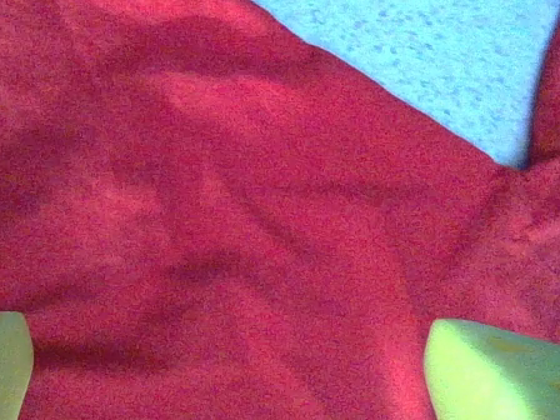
How far is the red cloth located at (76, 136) displaced sideways from the gripper fingers, in centimeters? Format: JSON Use signs: + is right.
Answer: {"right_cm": -5}
what depth is the red cloth at
(in centimeters) Format: JSON
Answer: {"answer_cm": 17}
